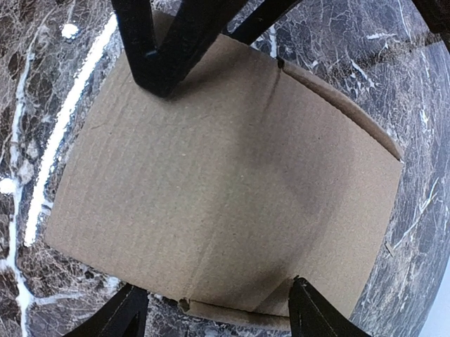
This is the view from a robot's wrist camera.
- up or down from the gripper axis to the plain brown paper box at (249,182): Up
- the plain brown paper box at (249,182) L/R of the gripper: Right
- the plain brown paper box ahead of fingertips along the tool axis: 1.6 cm
